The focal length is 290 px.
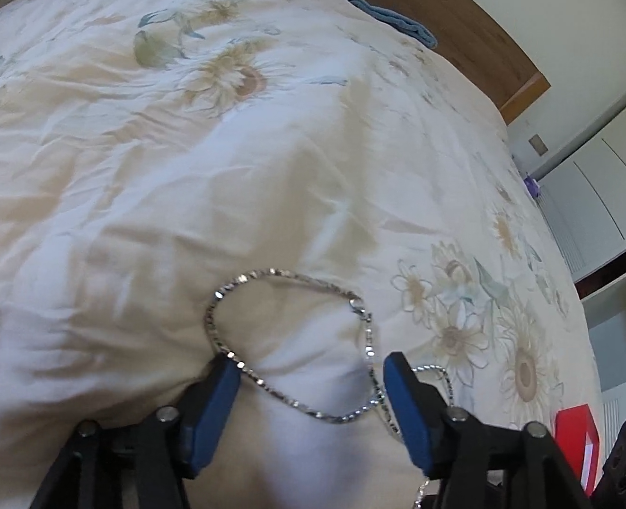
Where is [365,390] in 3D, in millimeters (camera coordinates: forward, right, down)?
(119, 24, 61)

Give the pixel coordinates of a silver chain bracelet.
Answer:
(268,382)

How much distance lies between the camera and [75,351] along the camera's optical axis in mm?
54

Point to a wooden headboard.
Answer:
[458, 23]

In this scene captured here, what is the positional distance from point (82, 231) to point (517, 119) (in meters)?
2.00

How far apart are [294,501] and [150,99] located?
8.55 inches

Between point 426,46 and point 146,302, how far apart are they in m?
1.24

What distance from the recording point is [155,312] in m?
0.07

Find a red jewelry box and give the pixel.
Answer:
(576, 444)

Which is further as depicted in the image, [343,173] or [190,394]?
[343,173]

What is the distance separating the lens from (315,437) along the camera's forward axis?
97mm

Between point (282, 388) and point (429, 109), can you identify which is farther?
point (429, 109)

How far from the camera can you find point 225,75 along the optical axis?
0.19 metres

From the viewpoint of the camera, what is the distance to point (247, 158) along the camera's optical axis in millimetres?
118

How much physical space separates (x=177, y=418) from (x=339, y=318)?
8.4 centimetres

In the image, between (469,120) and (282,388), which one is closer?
(282,388)

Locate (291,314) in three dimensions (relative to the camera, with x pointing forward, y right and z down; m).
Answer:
(0.115, -0.009, 0.024)

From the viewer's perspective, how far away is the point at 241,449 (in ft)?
0.27

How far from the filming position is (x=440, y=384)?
14.3 centimetres

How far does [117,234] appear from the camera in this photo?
0.08 metres
